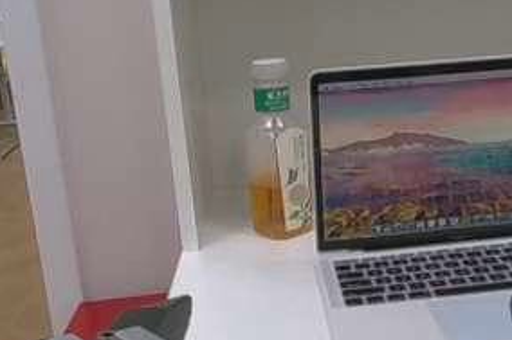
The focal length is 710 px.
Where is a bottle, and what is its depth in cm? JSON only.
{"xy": [274, 143], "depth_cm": 77.7}
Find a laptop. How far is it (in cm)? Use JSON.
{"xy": [460, 173], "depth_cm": 69.8}
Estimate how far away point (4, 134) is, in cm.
516.8
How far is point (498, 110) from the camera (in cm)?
66.8
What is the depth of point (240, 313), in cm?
63.4
